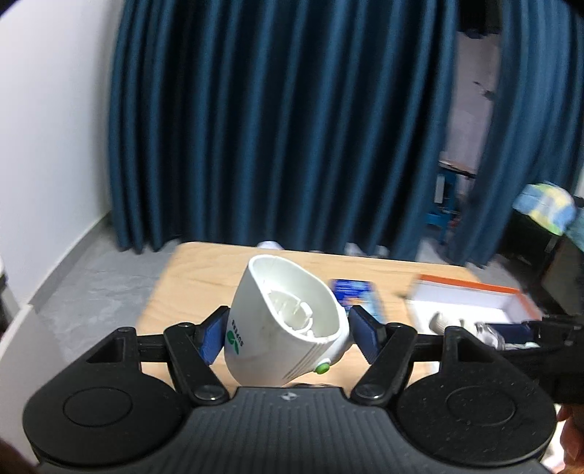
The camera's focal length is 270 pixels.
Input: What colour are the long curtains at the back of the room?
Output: The curtains are dark blue.
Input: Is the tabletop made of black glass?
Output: No, it looks like light wood.
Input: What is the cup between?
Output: The gripper's two black fingers
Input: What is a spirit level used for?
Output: It is used to check whether a surface is level or upright.
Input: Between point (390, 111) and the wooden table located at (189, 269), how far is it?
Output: Just about 92.3 cm.
